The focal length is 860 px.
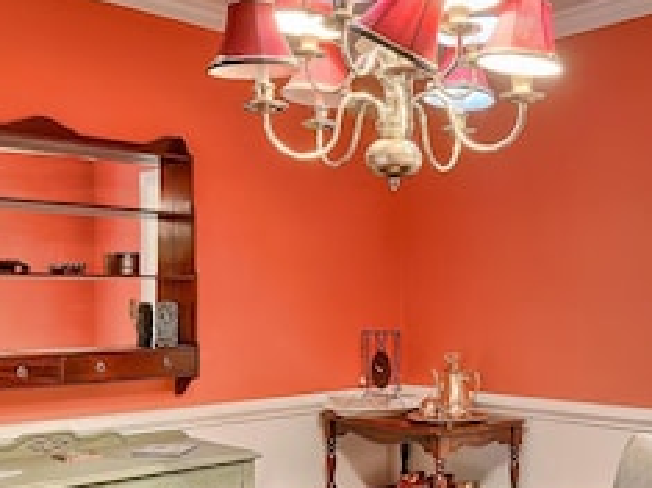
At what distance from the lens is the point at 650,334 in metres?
2.98

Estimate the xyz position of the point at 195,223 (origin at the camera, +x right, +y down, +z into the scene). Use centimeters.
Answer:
(-47, -7, 336)

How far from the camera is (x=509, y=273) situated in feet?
11.5

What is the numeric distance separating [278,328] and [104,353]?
74 cm

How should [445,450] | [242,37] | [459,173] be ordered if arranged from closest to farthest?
[242,37] < [445,450] < [459,173]

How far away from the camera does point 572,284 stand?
3.26 m

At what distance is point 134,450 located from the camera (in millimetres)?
2965

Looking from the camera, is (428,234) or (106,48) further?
(428,234)

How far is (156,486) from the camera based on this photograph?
274 centimetres

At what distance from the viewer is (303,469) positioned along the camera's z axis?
359cm

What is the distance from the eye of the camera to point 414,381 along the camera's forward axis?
3910 millimetres

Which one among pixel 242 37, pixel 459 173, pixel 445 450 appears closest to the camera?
pixel 242 37

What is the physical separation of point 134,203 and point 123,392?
0.69 m

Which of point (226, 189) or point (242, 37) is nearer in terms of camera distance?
point (242, 37)

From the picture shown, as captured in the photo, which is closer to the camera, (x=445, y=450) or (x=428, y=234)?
(x=445, y=450)

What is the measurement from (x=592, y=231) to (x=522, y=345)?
0.57m

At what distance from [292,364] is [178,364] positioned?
0.54 metres

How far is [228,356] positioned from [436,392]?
845 mm

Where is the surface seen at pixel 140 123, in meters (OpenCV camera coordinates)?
(-0.65, -0.43, 3.28)

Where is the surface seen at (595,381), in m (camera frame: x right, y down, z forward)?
(1.04, 0.53, 3.16)

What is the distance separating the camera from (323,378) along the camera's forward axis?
369 centimetres

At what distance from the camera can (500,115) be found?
3.61m

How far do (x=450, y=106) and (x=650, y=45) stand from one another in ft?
5.05
